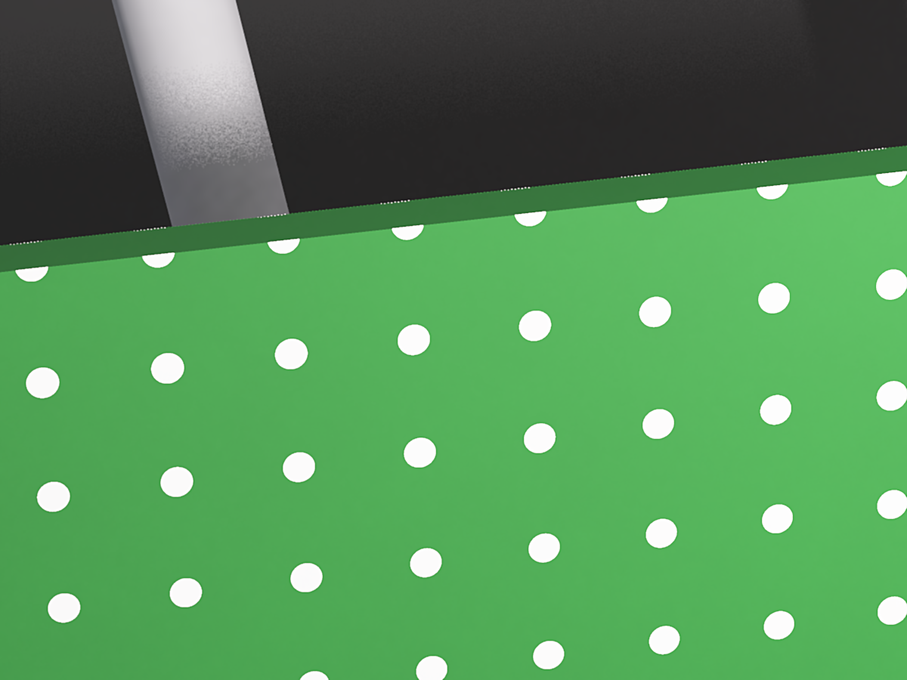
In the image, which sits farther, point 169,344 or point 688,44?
point 688,44

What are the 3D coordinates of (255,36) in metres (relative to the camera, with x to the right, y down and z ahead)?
(-0.131, -0.201, 2.558)

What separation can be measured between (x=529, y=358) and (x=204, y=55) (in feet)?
2.78

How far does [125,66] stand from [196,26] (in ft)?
2.18

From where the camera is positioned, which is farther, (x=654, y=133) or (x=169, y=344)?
(x=654, y=133)

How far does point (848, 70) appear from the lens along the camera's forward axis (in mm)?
2648

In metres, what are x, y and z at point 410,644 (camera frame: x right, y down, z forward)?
(-0.012, 0.087, 1.103)

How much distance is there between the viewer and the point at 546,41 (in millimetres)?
2598

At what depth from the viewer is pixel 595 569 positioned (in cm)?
110.5

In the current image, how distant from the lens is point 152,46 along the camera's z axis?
189.6cm

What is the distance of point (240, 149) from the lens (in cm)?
192.5

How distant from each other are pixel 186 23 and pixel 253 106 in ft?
0.21

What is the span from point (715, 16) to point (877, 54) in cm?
12.0

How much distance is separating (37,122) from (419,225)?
1524mm

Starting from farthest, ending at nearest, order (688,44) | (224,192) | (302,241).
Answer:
(688,44)
(224,192)
(302,241)

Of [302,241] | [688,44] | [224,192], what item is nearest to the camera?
[302,241]

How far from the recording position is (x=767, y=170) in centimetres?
108.3

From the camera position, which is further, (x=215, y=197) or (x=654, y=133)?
(x=654, y=133)

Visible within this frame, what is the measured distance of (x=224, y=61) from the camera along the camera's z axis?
75.05 inches

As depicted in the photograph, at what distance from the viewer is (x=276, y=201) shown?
1.95 metres

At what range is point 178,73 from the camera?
1901mm

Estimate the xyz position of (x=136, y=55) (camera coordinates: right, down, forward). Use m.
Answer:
(-0.157, -0.140, 1.906)

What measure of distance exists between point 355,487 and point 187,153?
0.86 meters
